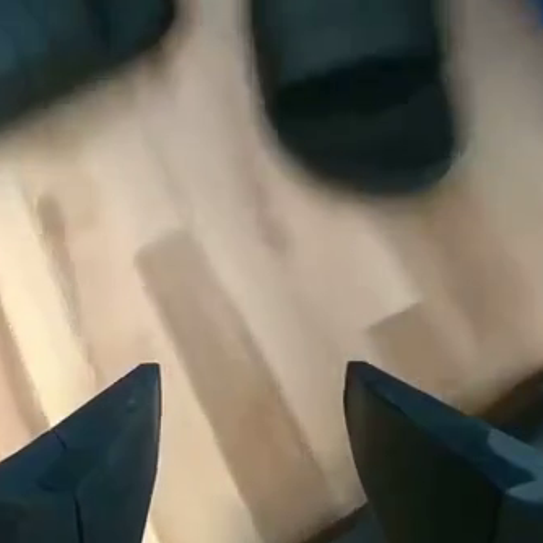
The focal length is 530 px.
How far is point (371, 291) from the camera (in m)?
0.289
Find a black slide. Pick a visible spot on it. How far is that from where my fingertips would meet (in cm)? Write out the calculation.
Where the fingertips would meet: pixel (260, 385), depth: about 10.9 cm
Black slide: pixel (347, 51), depth: about 25.9 cm
Forward = object depth - fingertip depth = 25.9 - 10.9 = 15.0 cm
Right of the fingertips: about 5.7 cm
Down from the fingertips: about -13.8 cm
Total distance = sqrt(forward^2 + right^2 + down^2) = sqrt(15.0^2 + 5.7^2 + (-13.8)^2) = 21.2 cm
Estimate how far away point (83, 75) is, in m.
0.328
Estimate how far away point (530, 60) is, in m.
0.292
